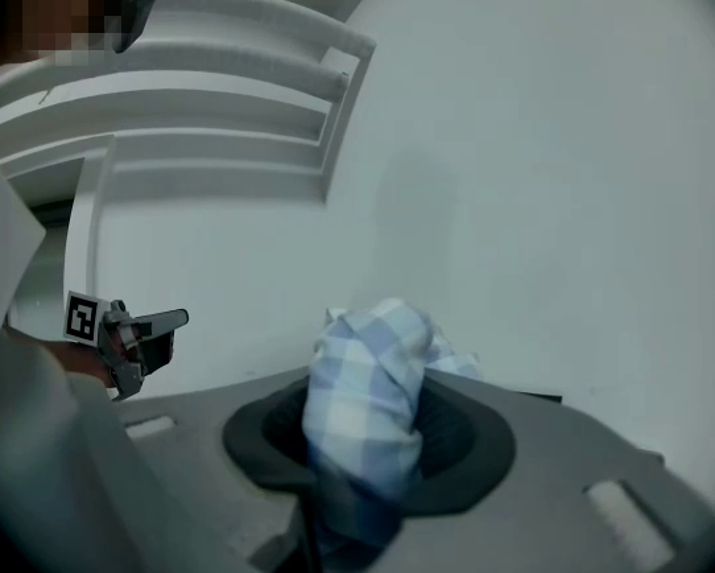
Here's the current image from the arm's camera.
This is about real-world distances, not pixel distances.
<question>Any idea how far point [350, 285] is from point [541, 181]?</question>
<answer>66 cm</answer>
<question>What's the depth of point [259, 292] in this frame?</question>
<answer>71 cm</answer>
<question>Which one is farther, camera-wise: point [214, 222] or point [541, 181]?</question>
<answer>Point [214, 222]</answer>
